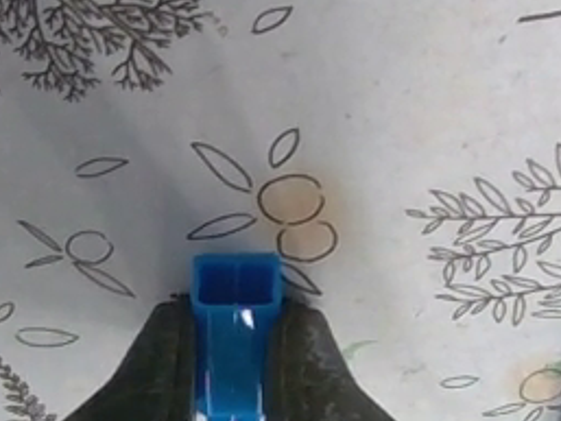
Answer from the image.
Determine the additional camera distance of the spot at pixel (542, 356) over the spot at pixel (413, 145).
(A) 1.9 inches (B) 0.5 inches (C) 3.6 inches (D) 1.0 inches
=> D
Judge whether the spot at pixel (249, 308) lies more than 8 inches away from the camera.
(A) No (B) Yes
=> A
From this vantage point, how far off is the spot at pixel (186, 68)?
(A) 4.9 inches (B) 7.2 inches
=> A
distance the spot at pixel (542, 356) and the spot at pixel (97, 188)
(A) 0.7 inches (B) 1.4 inches (C) 3.1 inches
=> C
At what distance from the camera does the spot at pixel (411, 3) appear?
(A) 9.5 inches (B) 4.7 inches
=> B
